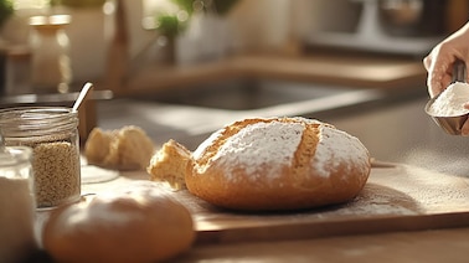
Jaw opening for the jar with lid at column 50, row 53 in metres? Round it.
0.1 m
Figure out the length of the jar with lid at column 50, row 53.
A) 0.1 m
B) 0.2 m
B
